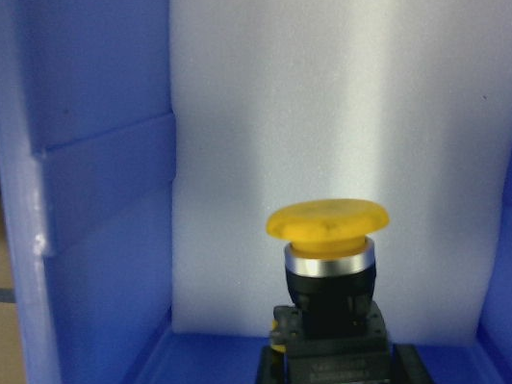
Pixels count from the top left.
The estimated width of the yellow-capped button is 4 cm.
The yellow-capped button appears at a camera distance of 14 cm.
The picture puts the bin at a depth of 14 cm.
